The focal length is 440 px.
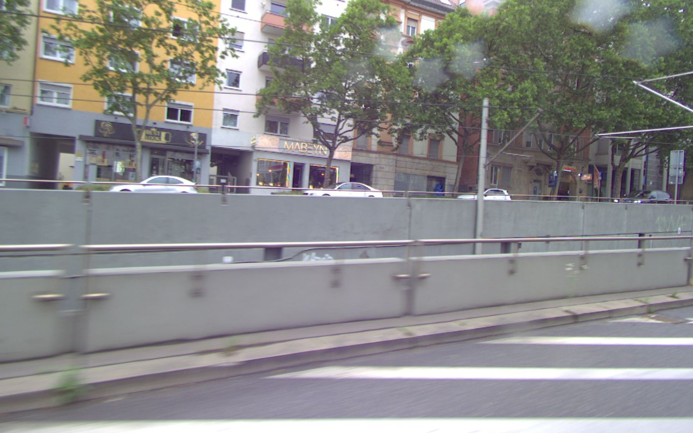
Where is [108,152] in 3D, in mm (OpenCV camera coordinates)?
(-17586, -4527, 31557)

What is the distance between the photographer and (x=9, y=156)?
83.2 ft

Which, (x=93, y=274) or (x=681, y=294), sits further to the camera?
(x=93, y=274)

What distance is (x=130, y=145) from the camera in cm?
2836

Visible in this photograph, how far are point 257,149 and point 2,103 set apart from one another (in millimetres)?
15662

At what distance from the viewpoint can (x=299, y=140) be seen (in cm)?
3373

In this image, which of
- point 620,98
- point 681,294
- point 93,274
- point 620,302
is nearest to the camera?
point 620,302

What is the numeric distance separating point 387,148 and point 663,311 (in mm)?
31418

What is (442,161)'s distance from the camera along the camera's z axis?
40.3m

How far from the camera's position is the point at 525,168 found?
148 feet

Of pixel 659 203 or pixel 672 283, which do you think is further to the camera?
pixel 659 203

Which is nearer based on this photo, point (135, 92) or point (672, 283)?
point (672, 283)

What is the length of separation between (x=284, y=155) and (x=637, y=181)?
145 feet

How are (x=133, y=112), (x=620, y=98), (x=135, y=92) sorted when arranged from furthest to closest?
(x=620, y=98), (x=135, y=92), (x=133, y=112)

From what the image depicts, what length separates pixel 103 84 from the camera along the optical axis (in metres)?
22.3

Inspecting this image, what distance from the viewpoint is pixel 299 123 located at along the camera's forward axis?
3374cm

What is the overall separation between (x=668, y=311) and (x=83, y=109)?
30442 mm

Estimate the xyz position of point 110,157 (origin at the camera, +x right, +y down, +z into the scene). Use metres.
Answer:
(-17.41, -4.18, 31.66)

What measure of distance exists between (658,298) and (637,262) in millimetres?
804

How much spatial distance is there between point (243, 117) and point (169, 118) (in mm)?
5158

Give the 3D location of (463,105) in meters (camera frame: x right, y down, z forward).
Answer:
(7.55, -6.93, 28.81)

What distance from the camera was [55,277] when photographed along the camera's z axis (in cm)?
1040

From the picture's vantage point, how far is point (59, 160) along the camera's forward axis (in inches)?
1766
